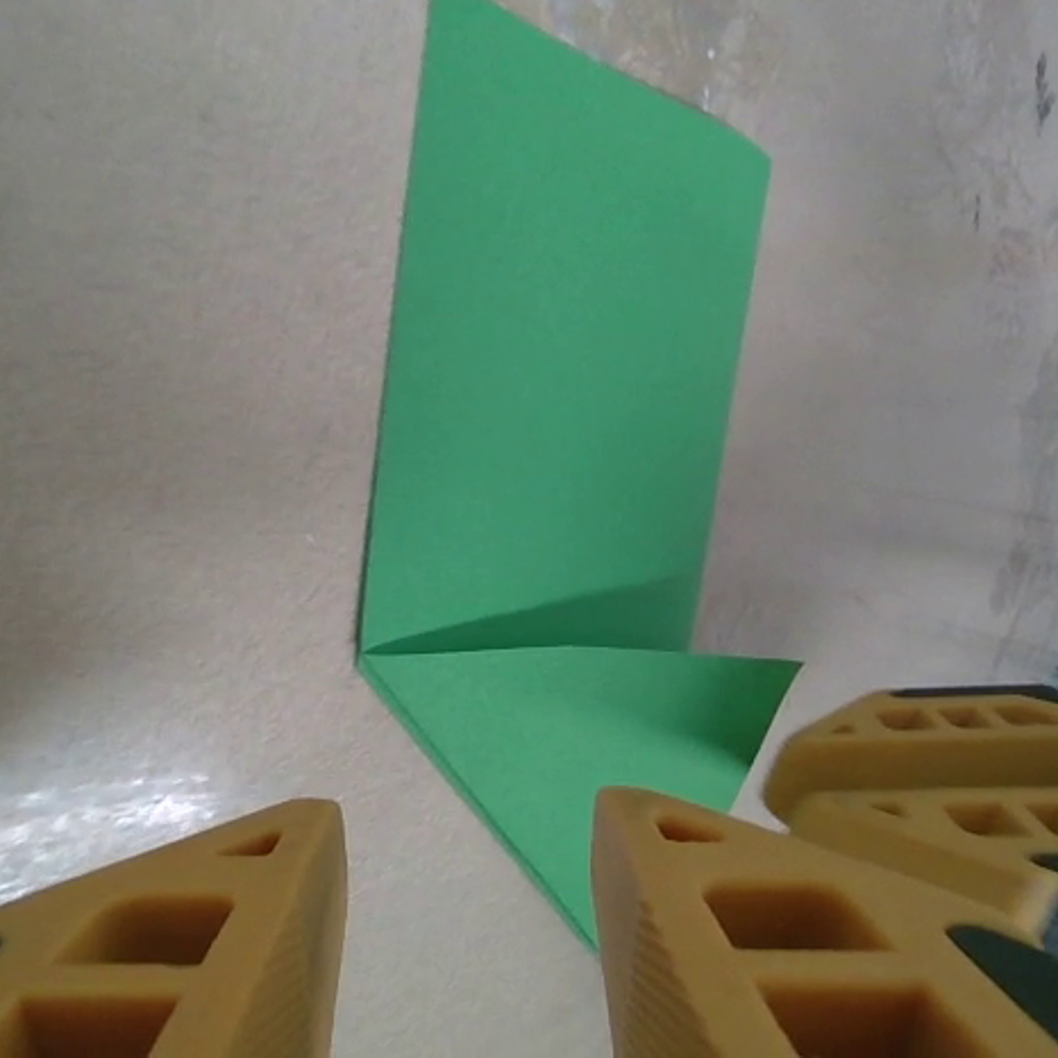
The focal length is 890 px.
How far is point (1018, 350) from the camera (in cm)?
37.2
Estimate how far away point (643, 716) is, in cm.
19.5
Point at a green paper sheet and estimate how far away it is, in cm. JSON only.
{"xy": [582, 223], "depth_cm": 15.4}
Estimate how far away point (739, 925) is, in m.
0.073
